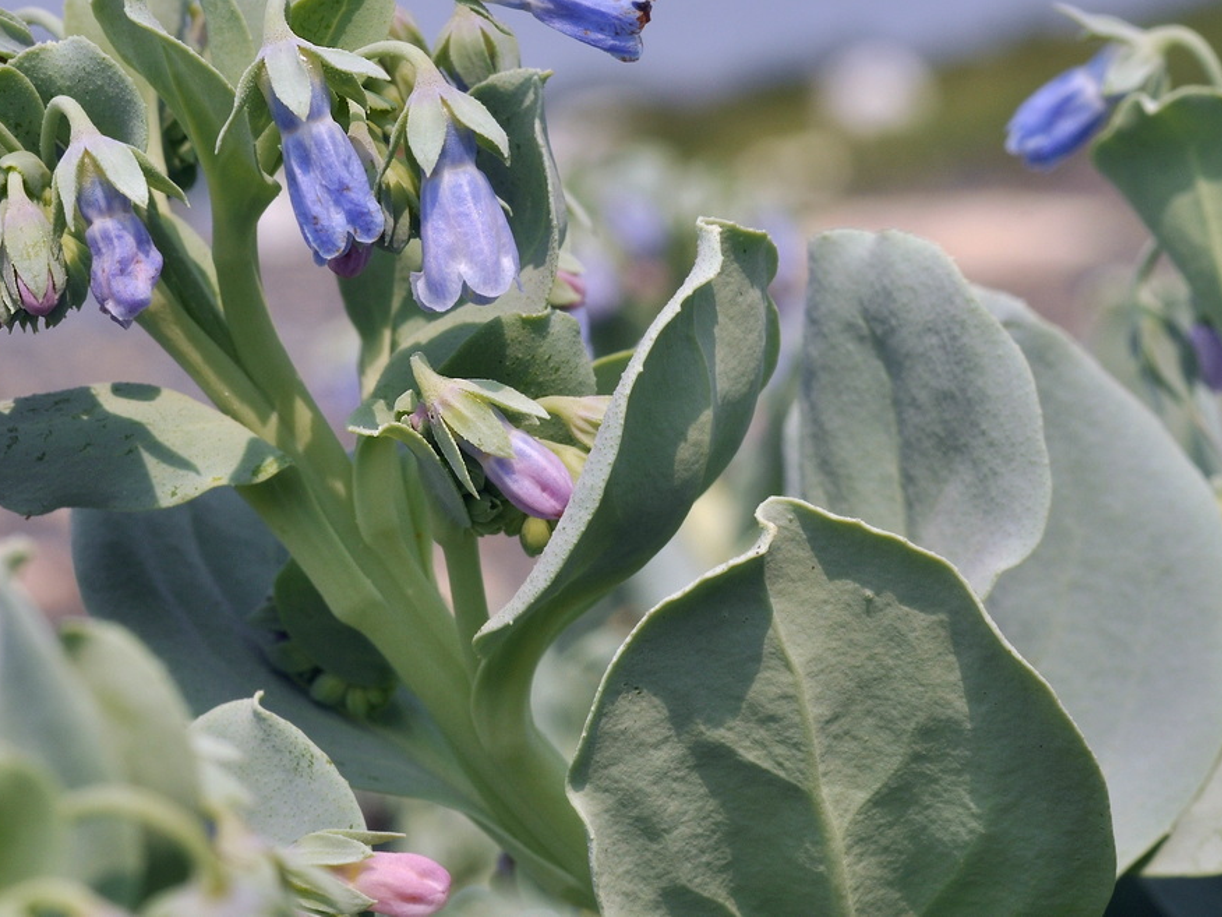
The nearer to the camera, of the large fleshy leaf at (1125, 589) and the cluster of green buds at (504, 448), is the cluster of green buds.
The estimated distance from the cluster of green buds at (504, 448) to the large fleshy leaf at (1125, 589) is 66 millimetres.
